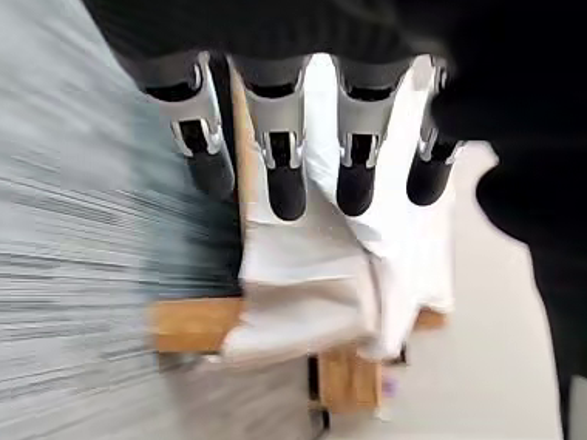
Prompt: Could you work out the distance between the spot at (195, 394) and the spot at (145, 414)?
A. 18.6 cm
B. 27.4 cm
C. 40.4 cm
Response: A.

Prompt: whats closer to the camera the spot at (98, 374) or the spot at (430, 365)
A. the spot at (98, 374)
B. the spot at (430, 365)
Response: A.

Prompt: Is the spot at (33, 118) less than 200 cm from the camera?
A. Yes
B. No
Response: A.

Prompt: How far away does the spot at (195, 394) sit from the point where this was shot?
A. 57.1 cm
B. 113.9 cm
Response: B.

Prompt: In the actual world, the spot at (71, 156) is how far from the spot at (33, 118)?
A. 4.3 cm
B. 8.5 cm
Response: B.

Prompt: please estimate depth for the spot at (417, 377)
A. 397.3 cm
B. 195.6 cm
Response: B.

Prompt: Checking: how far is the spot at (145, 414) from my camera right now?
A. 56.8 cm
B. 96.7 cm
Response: B.

